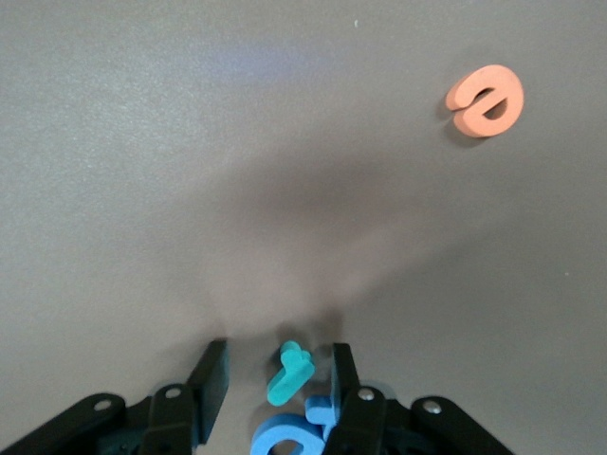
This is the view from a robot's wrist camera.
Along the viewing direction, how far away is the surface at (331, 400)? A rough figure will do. Looks like 16 cm.
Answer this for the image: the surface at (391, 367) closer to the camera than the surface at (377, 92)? No.
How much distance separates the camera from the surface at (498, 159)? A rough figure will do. Estimated at 15 cm.
